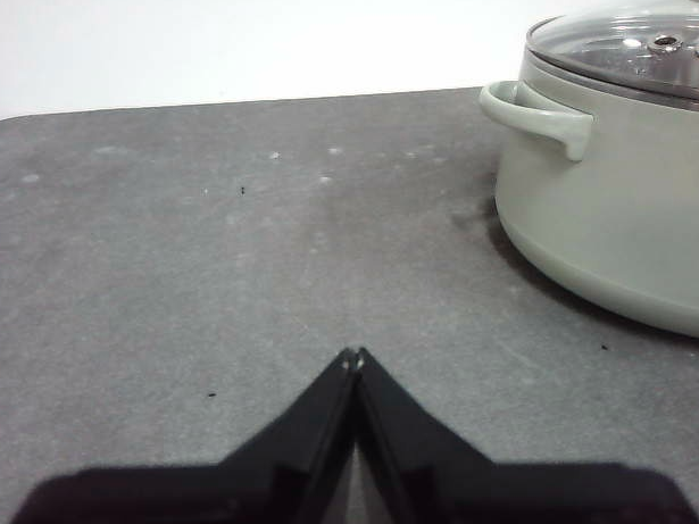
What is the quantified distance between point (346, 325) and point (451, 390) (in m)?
0.076

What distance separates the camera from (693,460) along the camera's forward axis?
0.231 metres

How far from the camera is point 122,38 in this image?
64.7cm

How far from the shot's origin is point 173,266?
1.220ft

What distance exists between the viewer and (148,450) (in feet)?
0.807

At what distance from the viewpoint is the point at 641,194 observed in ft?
0.830

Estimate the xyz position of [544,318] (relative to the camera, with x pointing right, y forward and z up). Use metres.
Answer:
(0.119, 0.313, -0.035)

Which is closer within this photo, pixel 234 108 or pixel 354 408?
pixel 354 408

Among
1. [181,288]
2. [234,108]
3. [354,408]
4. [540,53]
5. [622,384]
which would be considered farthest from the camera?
[234,108]

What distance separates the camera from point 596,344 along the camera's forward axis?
0.962ft

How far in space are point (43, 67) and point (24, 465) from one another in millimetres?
587

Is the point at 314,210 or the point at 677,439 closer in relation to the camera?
the point at 677,439

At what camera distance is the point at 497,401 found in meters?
0.262

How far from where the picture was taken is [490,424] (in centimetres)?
25.1

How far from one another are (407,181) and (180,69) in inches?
14.90

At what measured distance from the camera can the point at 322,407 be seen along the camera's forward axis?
0.097m

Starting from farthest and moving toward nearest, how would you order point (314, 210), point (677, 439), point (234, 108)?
1. point (234, 108)
2. point (314, 210)
3. point (677, 439)

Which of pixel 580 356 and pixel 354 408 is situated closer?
pixel 354 408

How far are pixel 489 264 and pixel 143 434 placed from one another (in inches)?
9.49

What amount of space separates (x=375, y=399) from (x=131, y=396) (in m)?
0.215

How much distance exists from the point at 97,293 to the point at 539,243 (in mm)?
289

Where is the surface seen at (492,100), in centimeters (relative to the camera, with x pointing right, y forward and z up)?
(7.8, 28.2, 8.8)

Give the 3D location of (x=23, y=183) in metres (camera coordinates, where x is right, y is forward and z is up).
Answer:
(-0.313, 0.501, 0.075)
